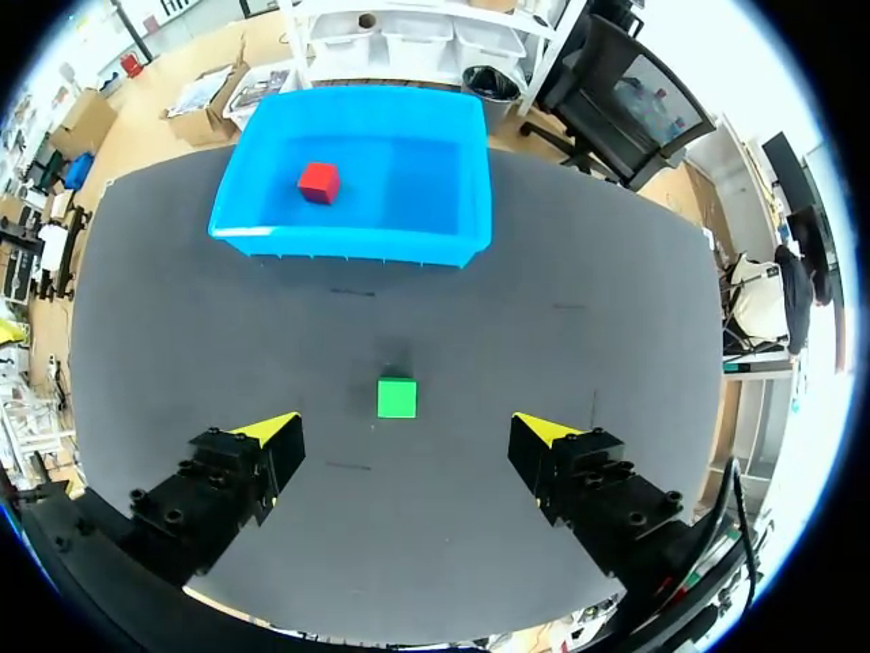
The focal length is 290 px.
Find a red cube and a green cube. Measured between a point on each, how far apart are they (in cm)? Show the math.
Red cube: at (320, 181), depth ~ 22.9 cm
Green cube: at (397, 397), depth ~ 21.5 cm
Offset across the image ~ 19.8 cm
Depth offset = 22.9 - 21.5 = 1.4 cm
Straight-line distance = sqrt(offset across the image**2 + depth offset**2) = sqrt(19.8**2 + 1.4**2) = 19.8 cm
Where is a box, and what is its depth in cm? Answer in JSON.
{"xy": [347, 245], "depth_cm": 21.3}
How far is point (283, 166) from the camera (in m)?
0.258
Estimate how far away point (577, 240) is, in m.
0.276
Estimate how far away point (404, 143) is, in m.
0.272
